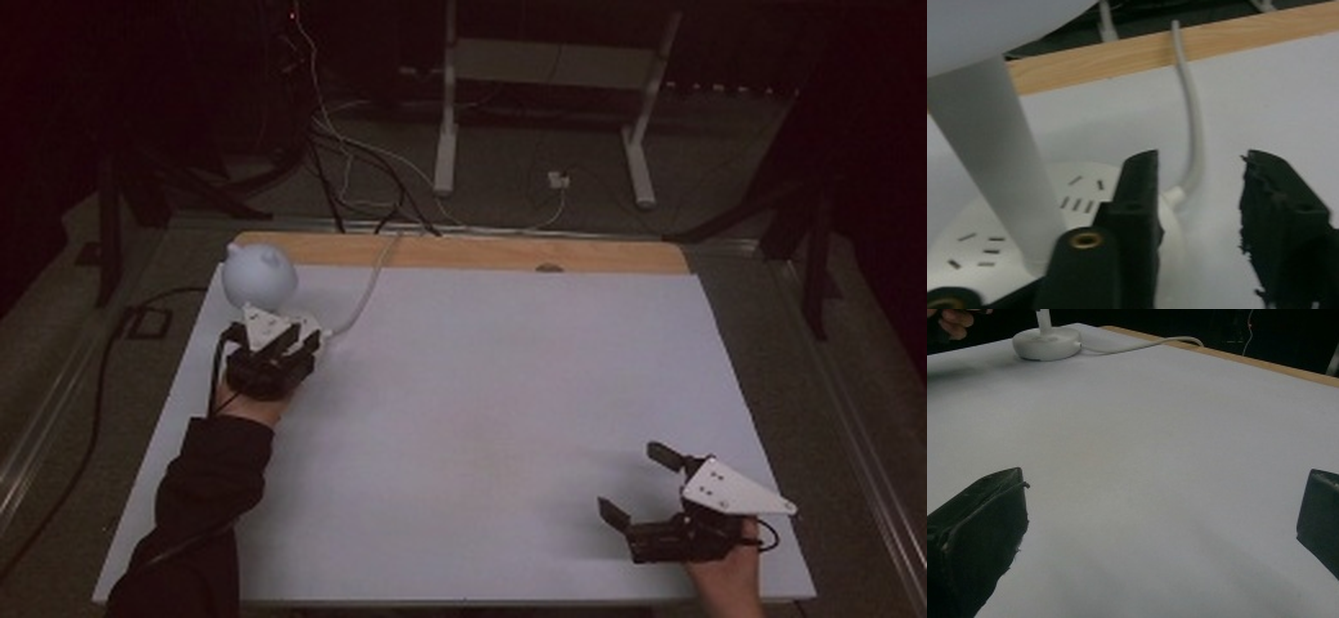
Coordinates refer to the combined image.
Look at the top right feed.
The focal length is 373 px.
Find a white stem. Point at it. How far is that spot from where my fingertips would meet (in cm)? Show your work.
Where the fingertips would meet: at (1200, 194), depth ≈ 11.4 cm
White stem: at (989, 161), depth ≈ 11.0 cm
Forward = object depth − fingertip depth = 11.0 − 11.4 = -0.4 cm
Right of the fingertips ≈ -6.3 cm
Down from the fingertips ≈ -1.0 cm
Total distance = √(forward² + right² + down²) = √((-0.4)² + (-6.3)² + (-1.0)²) = 6.4 cm
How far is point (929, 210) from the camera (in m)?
0.221
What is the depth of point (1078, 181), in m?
0.192
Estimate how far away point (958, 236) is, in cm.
17.2
